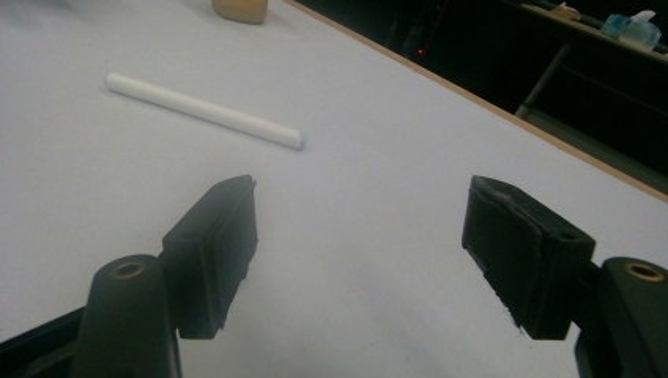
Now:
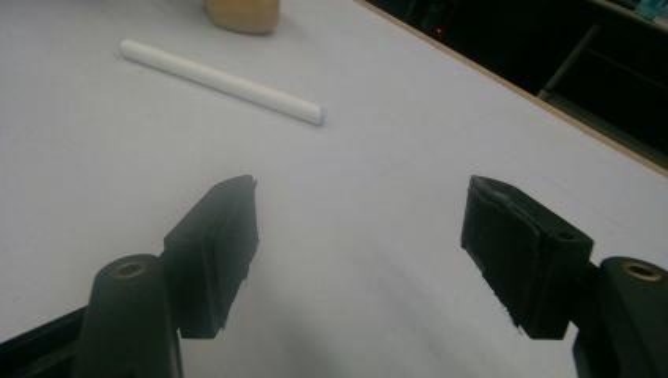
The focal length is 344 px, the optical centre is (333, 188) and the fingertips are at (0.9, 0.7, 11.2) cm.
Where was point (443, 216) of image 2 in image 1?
[429, 229]
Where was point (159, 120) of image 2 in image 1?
[144, 148]
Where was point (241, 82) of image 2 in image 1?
[223, 111]
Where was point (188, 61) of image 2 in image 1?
[171, 92]
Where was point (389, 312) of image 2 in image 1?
[381, 321]
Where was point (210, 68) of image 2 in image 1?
[193, 98]
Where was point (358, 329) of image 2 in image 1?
[350, 338]
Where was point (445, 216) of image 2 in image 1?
[430, 229]
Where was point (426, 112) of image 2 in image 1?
[405, 133]
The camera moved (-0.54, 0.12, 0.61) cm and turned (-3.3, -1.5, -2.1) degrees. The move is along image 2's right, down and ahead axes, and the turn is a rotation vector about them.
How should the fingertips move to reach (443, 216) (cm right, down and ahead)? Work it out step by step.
Match in image 1: (429, 229)
Lens distortion: small
With the camera's turn undone = (429, 229) rotated by (3.3, 1.5, 2.1) degrees = (437, 213)
Disparity in x = 437 - 443 = -6 px, too small to triangulate
Depth by eye ≈ 20.3 cm
Right of the camera = (x - centre x) * depth / focal length = (443 - 333) * 20.3 / 344 = 6.5 cm
Down from the camera = (y - centre y) * depth / focal length = (216 - 188) * 20.3 / 344 = 1.7 cm
Offset = (right, down, depth) - fingertips = (6.5, 1.7, 20.3) - (0.9, 0.7, 11.2) = (5.6, 1.0, 9.1) cm
Between the fingers? no
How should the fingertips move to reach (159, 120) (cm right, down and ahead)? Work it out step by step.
Match in image 1: (144, 148)
Lens distortion: small
With the camera's turn undone = (144, 148) rotated by (3.3, 1.5, 2.1) degrees = (156, 122)
Disparity in x = 156 - 159 = -3 px, too small to triangulate
Depth by eye ≈ 19.6 cm
Right of the camera = (x - centre x) * depth / focal length = (159 - 333) * 19.6 / 344 = -9.9 cm
Down from the camera = (y - centre y) * depth / focal length = (120 - 188) * 19.6 / 344 = -3.9 cm
Offset = (right, down, depth) - fingertips = (-9.9, -3.9, 19.6) - (0.9, 0.7, 11.2) = (-10.8, -4.6, 8.4) cm
Between the fingers? no
